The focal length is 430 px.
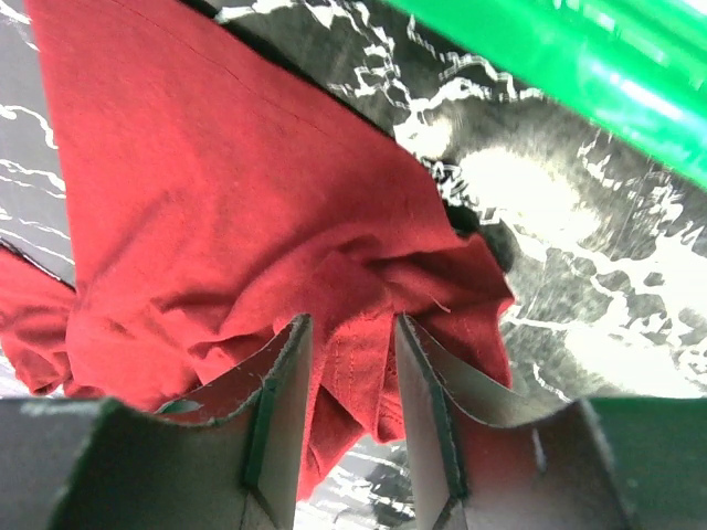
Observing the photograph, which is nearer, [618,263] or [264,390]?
[264,390]

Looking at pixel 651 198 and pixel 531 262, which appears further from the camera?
pixel 531 262

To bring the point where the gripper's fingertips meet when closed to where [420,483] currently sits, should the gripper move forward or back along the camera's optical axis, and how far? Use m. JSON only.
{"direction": "back", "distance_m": 0.051}

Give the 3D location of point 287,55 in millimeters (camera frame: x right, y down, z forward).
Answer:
(-26, -79, 158)

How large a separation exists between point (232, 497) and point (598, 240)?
0.166m

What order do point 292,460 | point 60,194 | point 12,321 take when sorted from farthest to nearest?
point 12,321, point 60,194, point 292,460

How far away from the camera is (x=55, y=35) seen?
0.579 ft

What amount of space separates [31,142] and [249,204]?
12.6 cm

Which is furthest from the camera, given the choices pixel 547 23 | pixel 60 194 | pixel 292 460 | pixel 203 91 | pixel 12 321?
pixel 12 321

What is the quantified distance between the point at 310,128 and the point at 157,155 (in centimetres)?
8.3

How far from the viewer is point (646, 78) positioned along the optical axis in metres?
0.078

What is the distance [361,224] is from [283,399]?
98 mm

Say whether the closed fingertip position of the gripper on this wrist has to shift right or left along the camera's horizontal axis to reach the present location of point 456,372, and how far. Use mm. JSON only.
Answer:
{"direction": "right", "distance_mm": 23}

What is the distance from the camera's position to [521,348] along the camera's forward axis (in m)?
0.227

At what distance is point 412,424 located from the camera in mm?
109

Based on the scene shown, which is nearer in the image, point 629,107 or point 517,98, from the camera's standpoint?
point 629,107

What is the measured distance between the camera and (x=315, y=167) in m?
0.183

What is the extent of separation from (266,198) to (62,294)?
0.219 metres

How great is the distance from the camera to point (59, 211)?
25.7 centimetres

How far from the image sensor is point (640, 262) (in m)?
0.175

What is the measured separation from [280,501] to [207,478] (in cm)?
4.1

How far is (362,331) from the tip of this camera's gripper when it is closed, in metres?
0.021

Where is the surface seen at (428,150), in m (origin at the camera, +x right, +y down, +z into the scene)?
(0.027, -0.046, 0.167)

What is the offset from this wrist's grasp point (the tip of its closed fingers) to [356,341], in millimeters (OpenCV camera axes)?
(1, 9, 22)

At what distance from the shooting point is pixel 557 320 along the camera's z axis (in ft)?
0.680

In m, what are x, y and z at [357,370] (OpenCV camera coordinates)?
(0.000, 0.041, 0.174)

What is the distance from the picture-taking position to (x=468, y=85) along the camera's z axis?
147 mm
